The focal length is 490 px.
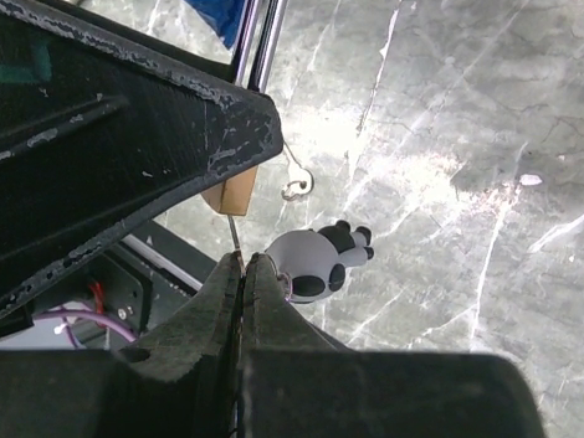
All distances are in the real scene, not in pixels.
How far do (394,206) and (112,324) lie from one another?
28.4 centimetres

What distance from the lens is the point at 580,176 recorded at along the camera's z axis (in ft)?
0.686

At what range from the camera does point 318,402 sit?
3.2 centimetres

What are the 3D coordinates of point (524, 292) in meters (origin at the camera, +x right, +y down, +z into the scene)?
(0.108, 0.034, 0.233)

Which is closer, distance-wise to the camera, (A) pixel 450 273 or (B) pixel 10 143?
(B) pixel 10 143

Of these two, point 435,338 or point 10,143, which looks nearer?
point 10,143

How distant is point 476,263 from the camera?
24.4 cm

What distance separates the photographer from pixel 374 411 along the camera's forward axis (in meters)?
0.032

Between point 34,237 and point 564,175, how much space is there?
0.206m

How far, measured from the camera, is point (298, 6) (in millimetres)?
269

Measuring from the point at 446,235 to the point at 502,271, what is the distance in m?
0.030

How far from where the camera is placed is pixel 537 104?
0.695ft

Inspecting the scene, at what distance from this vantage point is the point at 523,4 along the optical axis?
20.6 centimetres

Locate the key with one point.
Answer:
[232, 232]

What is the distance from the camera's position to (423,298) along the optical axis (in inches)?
10.44

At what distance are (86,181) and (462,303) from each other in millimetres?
211

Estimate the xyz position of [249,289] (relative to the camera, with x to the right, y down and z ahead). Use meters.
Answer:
(-0.010, 0.016, 0.111)
